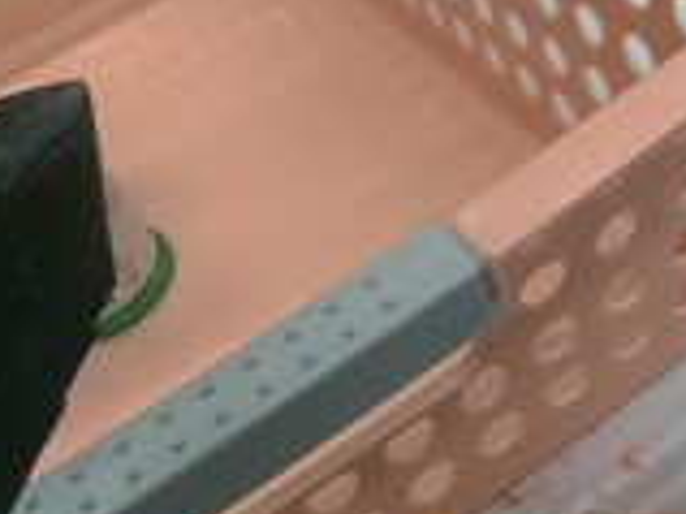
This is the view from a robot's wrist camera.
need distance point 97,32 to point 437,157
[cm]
About 16.6 cm
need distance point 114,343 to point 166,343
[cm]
About 1.5 cm
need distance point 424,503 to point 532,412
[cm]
About 2.5 cm
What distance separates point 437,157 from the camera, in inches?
About 9.9 in
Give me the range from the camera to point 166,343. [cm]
About 24.0 cm
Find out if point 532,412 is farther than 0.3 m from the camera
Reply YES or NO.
NO
